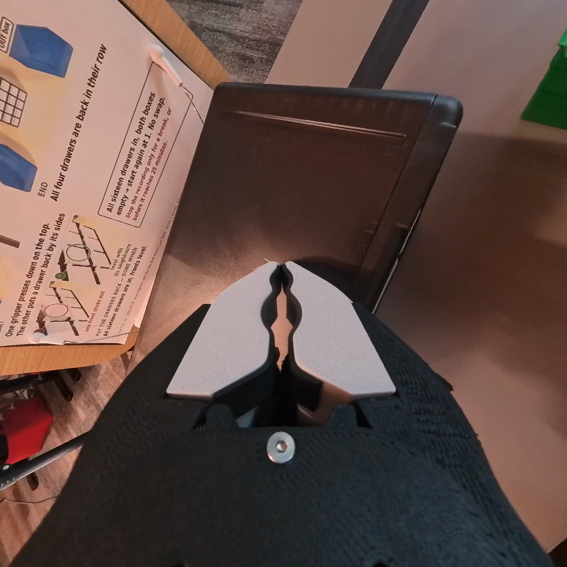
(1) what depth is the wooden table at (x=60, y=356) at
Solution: 0.249 m.
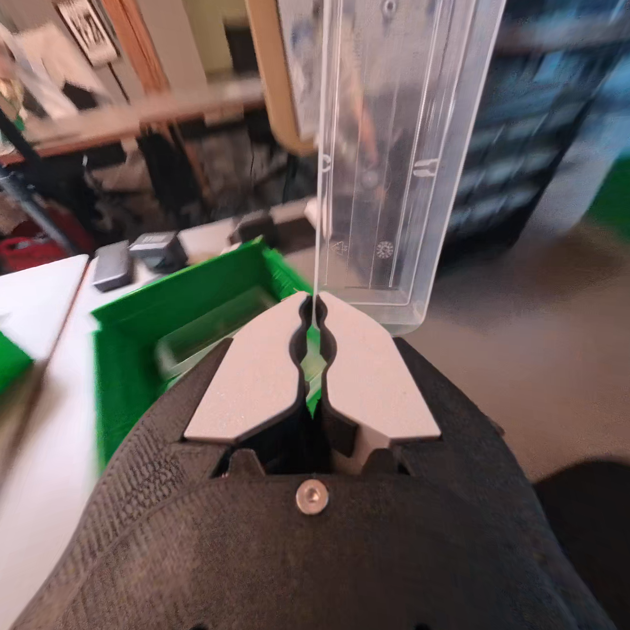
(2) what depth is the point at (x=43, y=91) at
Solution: 1.632 m.
